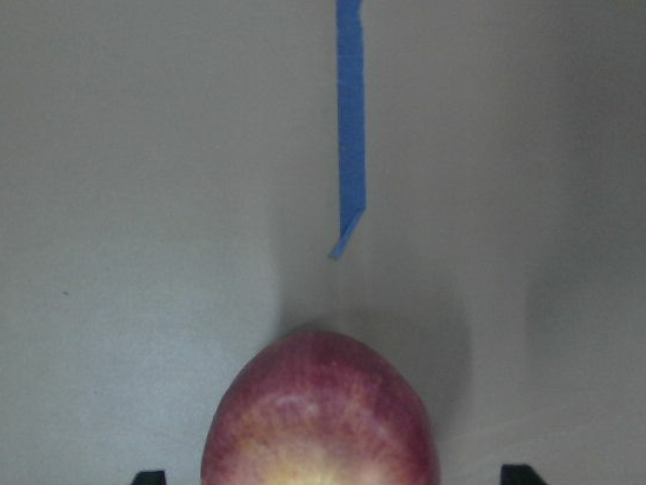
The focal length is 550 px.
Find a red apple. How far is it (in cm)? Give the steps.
Location: (319, 467)
Opposite edges: (205, 448), (433, 448)
Size in the image = 433 − 205 = 228 px
Actual size ≈ 7.0 cm
Depth = focal length × actual size ÷ size in the image = 550 × 7.0 ÷ 228 = 16.9 cm
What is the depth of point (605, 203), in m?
0.198
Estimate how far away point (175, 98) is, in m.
0.207
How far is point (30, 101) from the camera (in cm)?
21.2
